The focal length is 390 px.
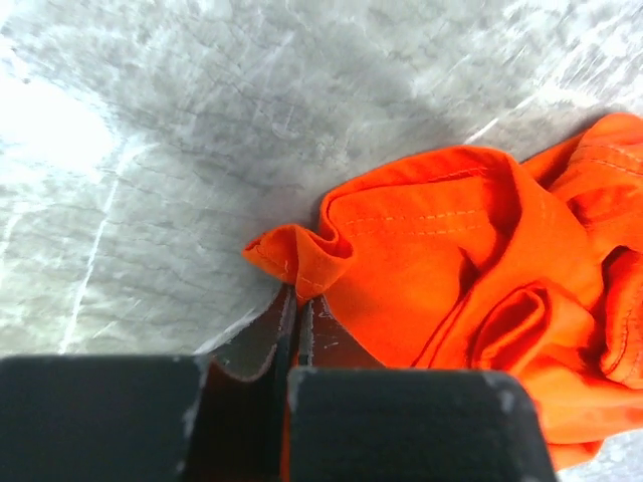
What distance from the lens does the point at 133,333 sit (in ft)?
0.471

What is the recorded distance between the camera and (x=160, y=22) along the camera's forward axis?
0.337ft

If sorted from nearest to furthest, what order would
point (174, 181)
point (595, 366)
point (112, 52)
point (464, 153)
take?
point (112, 52) → point (174, 181) → point (464, 153) → point (595, 366)

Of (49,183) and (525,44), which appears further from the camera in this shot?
(525,44)

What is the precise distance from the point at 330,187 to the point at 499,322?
0.316 ft

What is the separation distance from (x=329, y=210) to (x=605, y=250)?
120mm

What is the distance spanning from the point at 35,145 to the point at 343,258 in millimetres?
96

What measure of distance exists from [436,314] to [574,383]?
0.087 m

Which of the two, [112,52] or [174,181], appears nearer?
[112,52]

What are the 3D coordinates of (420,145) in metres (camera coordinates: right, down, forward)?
(0.037, -0.036, 0.144)

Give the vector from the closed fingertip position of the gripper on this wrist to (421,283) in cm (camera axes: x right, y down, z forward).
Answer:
(4.6, -0.2, 0.8)

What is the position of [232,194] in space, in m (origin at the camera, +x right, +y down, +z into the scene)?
(-0.029, -0.016, 0.131)

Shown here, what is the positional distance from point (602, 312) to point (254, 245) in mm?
170

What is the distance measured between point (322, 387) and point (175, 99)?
0.105 m

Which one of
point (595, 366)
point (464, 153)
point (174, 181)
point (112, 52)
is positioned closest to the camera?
point (112, 52)

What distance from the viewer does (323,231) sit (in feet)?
0.461

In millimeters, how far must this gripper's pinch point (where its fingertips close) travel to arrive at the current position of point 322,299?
29

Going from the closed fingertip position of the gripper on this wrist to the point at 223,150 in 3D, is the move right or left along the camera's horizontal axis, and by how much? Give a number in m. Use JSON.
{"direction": "left", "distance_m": 0.024}

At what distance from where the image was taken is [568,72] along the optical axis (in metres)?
0.149

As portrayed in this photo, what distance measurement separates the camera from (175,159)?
0.393 ft

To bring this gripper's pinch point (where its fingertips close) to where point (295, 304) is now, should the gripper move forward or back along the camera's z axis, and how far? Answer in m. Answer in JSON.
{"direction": "back", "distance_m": 0.031}

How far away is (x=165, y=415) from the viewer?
0.031 m

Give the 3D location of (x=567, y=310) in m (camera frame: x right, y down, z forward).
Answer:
(0.105, 0.029, 0.166)

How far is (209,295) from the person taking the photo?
146mm

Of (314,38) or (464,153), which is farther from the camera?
(464,153)

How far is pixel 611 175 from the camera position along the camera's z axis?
14.4cm

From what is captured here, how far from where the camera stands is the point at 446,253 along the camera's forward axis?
0.509ft
